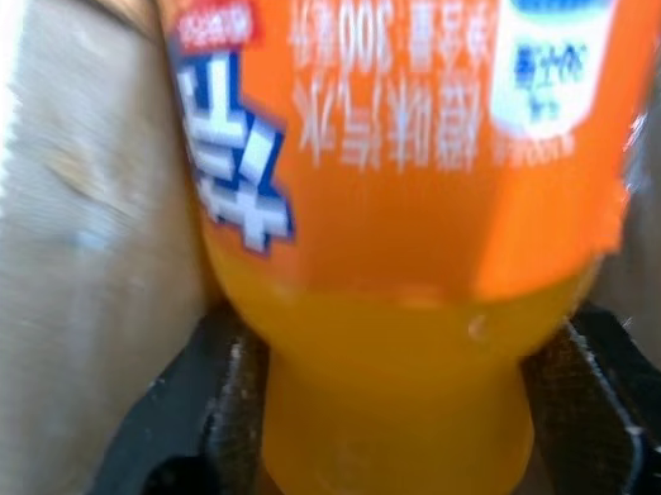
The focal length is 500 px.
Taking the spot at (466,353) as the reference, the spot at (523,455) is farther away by 3 centimetres.
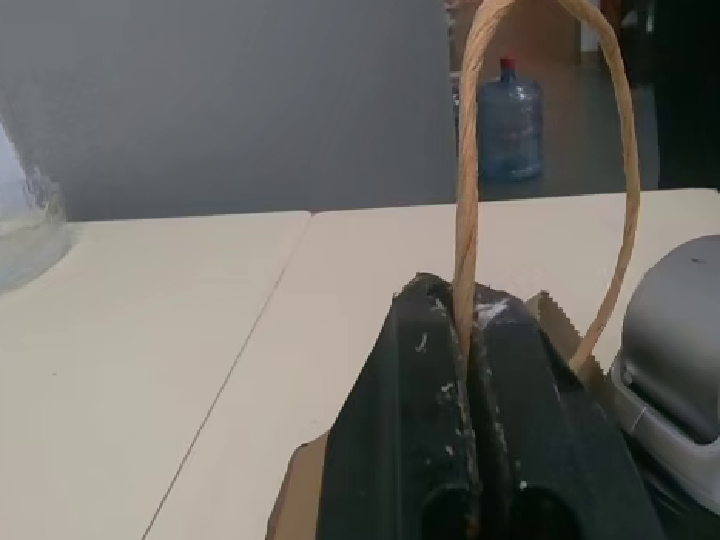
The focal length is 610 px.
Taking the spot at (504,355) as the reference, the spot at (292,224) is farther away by 56 centimetres.
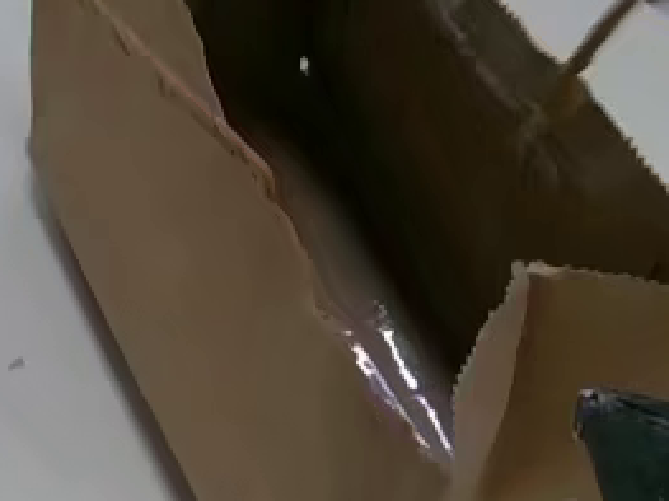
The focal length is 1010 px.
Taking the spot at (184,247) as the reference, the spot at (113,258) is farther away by 6 centimetres.
